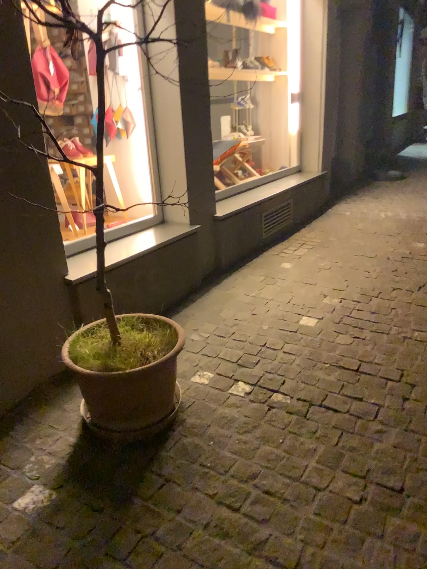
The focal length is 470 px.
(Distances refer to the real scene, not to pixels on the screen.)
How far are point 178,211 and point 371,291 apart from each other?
1396 mm

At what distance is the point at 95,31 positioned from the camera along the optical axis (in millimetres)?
1410

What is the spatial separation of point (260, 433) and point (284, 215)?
111 inches

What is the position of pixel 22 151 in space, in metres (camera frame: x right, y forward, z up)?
(-0.72, 1.78, 0.48)

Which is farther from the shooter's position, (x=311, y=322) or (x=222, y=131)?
(x=222, y=131)

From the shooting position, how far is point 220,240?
3492mm

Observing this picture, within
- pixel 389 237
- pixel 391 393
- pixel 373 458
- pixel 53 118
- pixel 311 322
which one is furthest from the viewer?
pixel 389 237

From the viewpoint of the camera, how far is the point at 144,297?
2777mm

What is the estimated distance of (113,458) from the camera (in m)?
1.79

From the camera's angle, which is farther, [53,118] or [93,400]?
[53,118]

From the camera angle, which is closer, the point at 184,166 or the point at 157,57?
the point at 157,57

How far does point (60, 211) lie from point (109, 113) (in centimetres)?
78

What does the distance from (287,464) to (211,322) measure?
1172mm

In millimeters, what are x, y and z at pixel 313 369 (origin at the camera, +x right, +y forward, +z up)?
(494, 2303, -443)

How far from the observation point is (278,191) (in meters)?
4.33

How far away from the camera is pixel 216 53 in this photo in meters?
4.26

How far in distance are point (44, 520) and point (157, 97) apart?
2423mm

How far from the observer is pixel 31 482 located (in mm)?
1699

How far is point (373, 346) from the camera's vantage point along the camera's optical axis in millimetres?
2475

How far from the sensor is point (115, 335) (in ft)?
6.32

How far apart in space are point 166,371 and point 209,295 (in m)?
1.31

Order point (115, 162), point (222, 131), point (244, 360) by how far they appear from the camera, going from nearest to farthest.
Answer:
point (244, 360)
point (115, 162)
point (222, 131)

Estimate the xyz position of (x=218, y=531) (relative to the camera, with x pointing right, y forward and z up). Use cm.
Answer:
(2, 148, -80)
